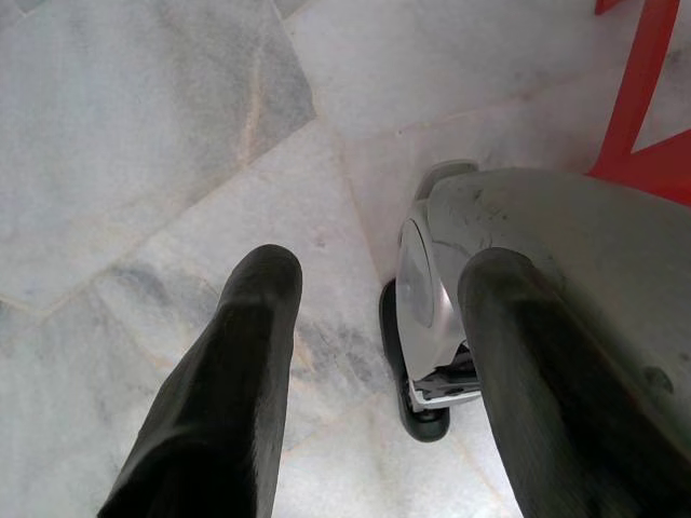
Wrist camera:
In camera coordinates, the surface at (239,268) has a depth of 9.5 centimeters.
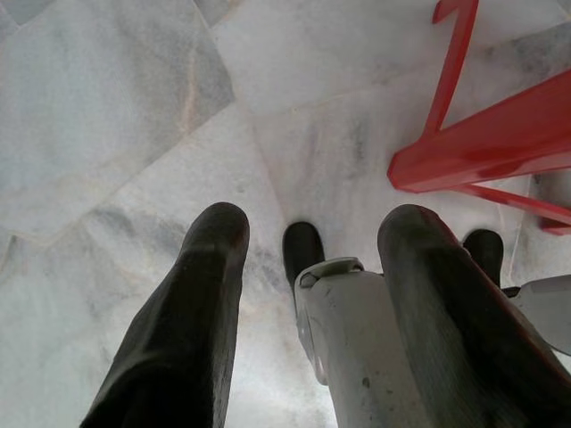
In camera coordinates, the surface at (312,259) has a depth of 62.7 centimeters.
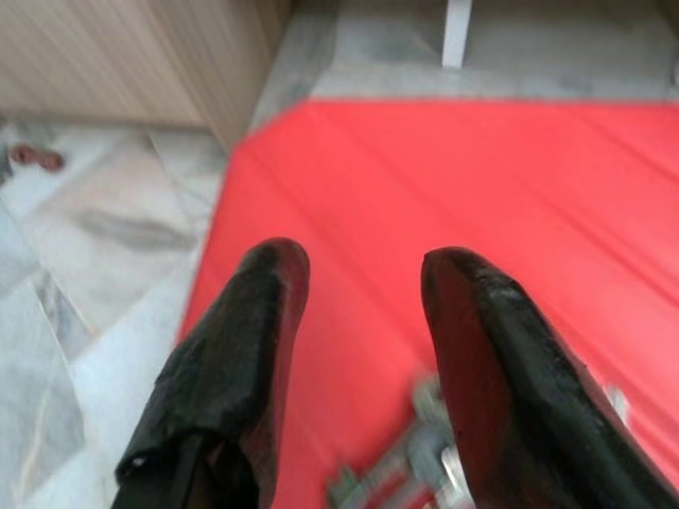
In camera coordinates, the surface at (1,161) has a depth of 89.0 centimeters.
